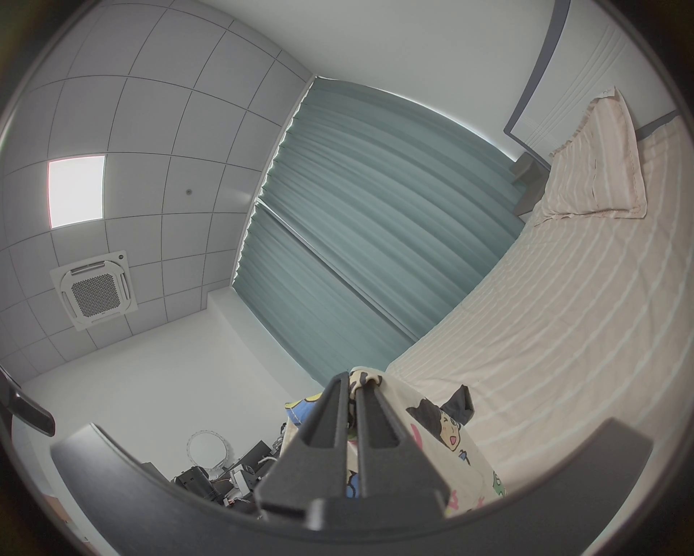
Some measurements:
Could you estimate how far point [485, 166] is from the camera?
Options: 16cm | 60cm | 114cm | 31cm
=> 114cm
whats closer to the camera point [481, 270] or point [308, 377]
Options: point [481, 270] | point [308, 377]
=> point [481, 270]
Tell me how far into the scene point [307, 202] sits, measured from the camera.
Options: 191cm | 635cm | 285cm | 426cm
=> 191cm
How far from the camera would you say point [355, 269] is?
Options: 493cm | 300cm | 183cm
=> 183cm
